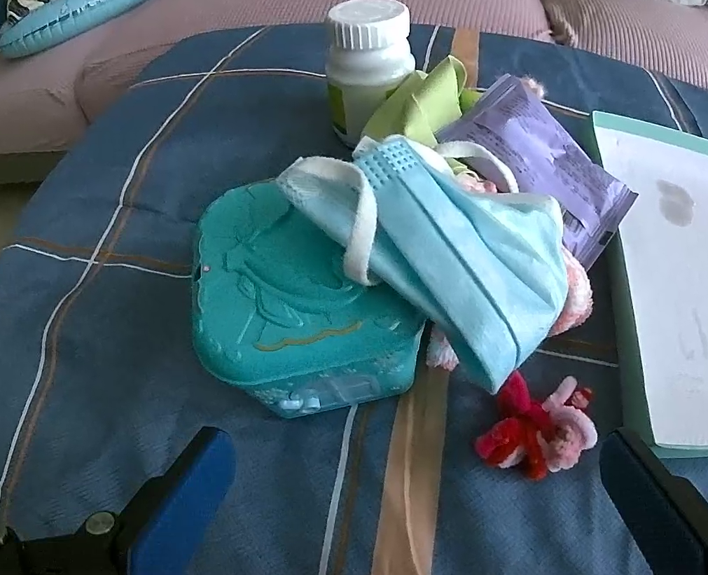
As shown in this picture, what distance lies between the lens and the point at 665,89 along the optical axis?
32.1 centimetres

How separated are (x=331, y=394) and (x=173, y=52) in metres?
0.471

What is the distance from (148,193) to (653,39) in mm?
617

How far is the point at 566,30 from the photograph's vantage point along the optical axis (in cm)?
45.1

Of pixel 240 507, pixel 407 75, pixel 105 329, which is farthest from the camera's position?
pixel 407 75

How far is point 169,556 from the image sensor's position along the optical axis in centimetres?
6.9

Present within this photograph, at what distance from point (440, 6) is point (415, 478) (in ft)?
1.741

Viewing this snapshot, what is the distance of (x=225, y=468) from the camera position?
0.101 metres

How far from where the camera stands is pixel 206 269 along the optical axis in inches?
5.75

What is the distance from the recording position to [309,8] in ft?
1.568

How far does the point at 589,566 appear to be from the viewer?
13.5cm

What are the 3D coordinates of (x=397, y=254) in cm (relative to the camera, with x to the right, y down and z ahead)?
(1.2, -0.9, 11.9)

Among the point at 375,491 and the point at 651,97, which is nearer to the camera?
the point at 375,491

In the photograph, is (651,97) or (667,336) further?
(651,97)

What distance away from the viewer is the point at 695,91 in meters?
0.324

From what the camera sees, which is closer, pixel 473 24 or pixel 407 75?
pixel 407 75

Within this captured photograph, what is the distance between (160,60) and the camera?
0.425m

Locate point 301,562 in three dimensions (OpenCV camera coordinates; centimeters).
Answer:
(-2.6, 11.5, 15.5)

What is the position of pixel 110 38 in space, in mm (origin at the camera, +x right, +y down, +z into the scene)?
(-461, -450, 597)

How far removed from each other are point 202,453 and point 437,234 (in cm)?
8.4

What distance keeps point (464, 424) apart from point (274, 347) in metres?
0.100

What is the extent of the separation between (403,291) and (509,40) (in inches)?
15.10

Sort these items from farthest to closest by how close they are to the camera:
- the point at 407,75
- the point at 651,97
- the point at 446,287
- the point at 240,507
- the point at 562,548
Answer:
the point at 651,97 → the point at 407,75 → the point at 240,507 → the point at 562,548 → the point at 446,287
